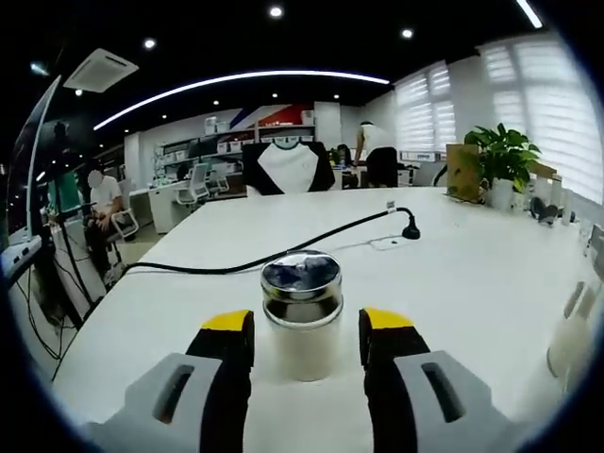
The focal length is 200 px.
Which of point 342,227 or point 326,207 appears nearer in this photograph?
point 342,227

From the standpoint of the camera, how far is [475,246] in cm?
27.9

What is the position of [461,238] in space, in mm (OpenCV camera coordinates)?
(314, 29, 321)

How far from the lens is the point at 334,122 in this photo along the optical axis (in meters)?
4.583

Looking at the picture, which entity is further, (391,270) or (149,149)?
(149,149)

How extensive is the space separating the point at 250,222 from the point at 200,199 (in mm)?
2603

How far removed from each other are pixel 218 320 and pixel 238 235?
32.8 cm

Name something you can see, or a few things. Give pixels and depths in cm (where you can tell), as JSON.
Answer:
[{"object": "black cable", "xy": [282, 253]}, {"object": "chrome-lidded jar", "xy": [302, 311], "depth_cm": 8.8}]

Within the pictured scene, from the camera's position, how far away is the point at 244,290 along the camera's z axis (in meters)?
0.221

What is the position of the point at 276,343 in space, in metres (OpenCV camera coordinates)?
(-0.019, 0.072, 0.103)

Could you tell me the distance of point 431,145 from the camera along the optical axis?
2.665 m

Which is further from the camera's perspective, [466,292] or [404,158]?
[404,158]

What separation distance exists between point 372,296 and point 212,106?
5.511 metres

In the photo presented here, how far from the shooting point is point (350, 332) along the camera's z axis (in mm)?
155

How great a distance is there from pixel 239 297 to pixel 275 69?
400.1 cm

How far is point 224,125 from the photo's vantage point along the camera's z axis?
419.0cm

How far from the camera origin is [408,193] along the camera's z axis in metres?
0.793

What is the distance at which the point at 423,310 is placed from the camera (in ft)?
0.545
